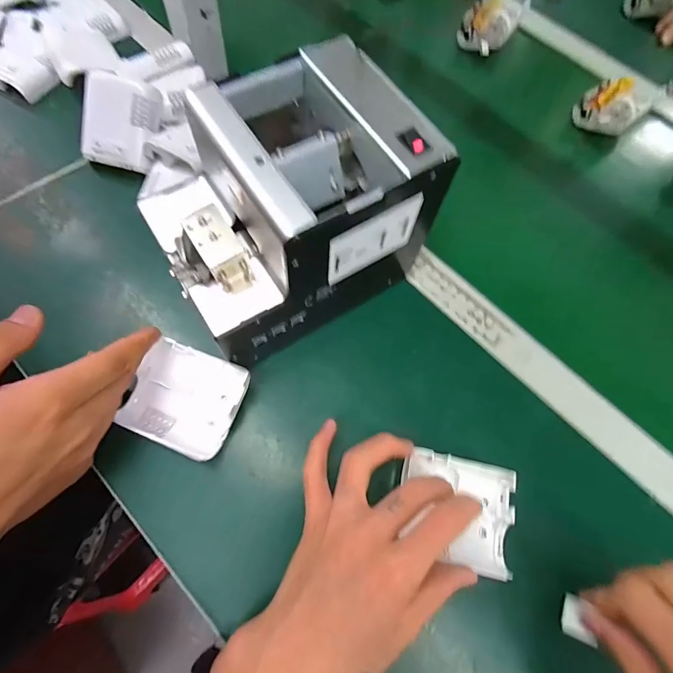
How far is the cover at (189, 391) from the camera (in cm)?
28.9
